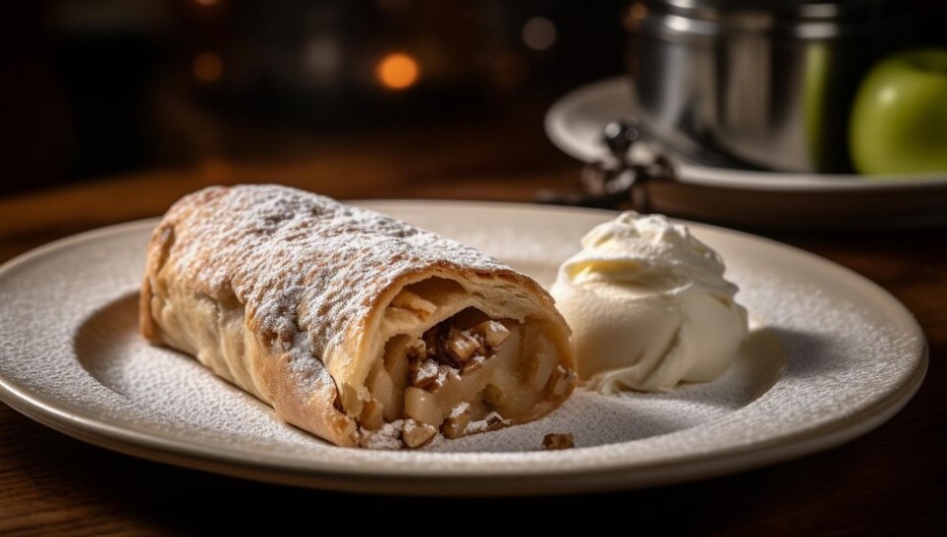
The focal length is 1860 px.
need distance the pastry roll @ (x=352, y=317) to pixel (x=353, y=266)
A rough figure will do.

roughly 2 centimetres

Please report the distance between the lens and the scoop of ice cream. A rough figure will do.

roughly 54 centimetres

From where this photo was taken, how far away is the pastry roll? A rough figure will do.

roughly 49 centimetres

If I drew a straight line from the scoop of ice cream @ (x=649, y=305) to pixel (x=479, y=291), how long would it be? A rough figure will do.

roughly 6 centimetres

